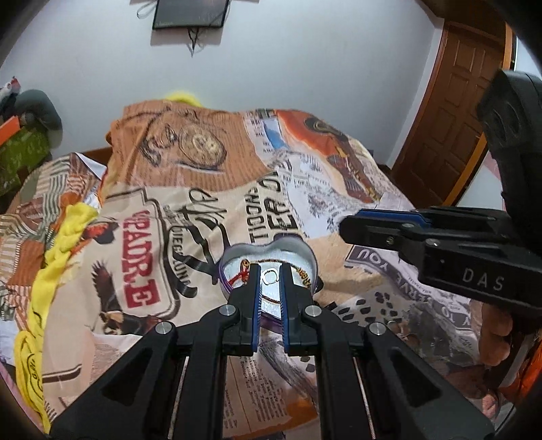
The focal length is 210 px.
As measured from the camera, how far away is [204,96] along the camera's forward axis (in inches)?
41.38

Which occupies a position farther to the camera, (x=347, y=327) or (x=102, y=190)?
(x=102, y=190)

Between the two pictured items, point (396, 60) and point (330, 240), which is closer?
point (330, 240)

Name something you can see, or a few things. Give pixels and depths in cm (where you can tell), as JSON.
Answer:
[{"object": "yellow cloth", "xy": [54, 257]}, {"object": "wooden door", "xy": [454, 112]}, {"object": "small silver ring", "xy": [270, 275]}, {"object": "heart-shaped silver tin", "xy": [307, 261], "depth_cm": 21.5}]

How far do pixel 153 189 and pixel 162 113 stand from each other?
0.633ft

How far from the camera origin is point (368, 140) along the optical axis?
5.575 feet

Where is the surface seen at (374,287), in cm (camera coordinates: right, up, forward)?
(10.5, -7.1, 18.6)

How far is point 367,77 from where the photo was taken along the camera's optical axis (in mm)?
1223

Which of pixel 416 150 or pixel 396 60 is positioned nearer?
pixel 396 60

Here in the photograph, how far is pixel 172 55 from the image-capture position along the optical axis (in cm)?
79.2

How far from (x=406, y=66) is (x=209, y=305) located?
214.8cm

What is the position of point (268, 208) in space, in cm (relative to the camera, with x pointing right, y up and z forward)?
(-0.5, 1.4, 29.1)

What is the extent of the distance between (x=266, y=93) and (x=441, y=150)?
1568mm

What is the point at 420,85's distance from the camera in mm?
1330

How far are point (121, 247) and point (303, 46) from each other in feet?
4.639

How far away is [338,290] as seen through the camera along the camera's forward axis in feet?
0.653

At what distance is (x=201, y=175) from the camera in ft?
1.353

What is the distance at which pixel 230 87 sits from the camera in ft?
3.492
